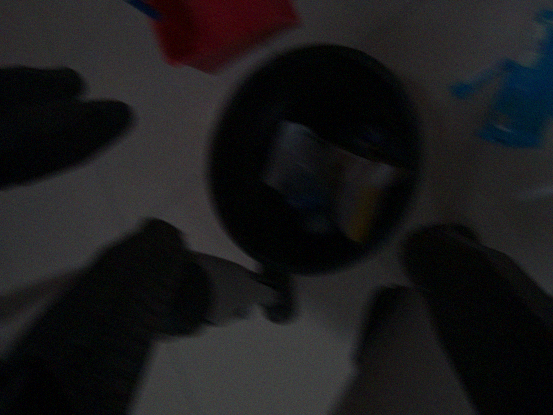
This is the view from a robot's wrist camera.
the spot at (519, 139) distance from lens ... 0.484 metres
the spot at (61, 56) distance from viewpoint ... 1.003 metres
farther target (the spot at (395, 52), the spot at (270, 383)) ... The spot at (270, 383)
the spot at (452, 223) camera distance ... 0.539 metres
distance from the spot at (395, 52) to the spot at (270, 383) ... 0.650 metres
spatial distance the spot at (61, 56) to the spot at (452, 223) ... 1.104 metres
